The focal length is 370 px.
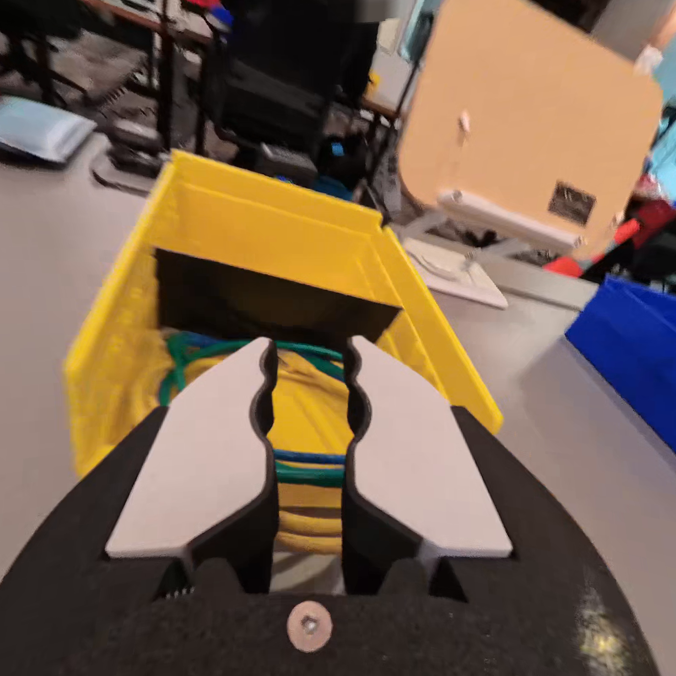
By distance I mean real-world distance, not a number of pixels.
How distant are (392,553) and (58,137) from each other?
2.064 ft

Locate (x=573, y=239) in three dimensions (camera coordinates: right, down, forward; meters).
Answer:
(0.304, -0.125, 0.517)

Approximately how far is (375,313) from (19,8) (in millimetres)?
2854

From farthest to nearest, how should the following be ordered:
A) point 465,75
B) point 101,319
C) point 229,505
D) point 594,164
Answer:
1. point 594,164
2. point 465,75
3. point 101,319
4. point 229,505

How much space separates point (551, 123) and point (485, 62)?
11.5 centimetres

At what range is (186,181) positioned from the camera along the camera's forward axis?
35.2 cm

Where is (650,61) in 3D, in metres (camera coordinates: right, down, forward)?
(3.555, -3.134, 4.790)

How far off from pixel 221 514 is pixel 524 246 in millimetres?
610

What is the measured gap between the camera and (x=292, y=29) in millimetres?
1500

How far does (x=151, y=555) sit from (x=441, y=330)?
0.787 ft

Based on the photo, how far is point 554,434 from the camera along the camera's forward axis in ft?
1.305

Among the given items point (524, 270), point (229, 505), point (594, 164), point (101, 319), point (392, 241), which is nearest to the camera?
point (229, 505)

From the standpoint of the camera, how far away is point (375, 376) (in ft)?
0.344

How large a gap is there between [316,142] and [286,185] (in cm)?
161.1

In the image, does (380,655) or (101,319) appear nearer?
(380,655)

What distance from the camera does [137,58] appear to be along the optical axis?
4.175 metres

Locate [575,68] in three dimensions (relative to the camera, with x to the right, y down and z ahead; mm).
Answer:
(287, -325, 502)

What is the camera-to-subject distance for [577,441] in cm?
40.2

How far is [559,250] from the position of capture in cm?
53.8

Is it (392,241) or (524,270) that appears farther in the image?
(524,270)

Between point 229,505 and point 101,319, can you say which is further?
point 101,319

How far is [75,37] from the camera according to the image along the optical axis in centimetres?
223.6

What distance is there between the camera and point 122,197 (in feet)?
1.491
